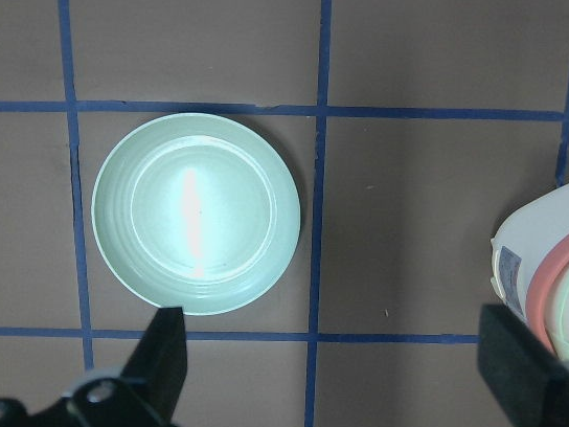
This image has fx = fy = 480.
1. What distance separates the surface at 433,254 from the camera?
That's 49.7 cm.
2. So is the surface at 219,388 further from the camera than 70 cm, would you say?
Nope.
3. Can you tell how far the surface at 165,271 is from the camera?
Depth: 49.9 cm.
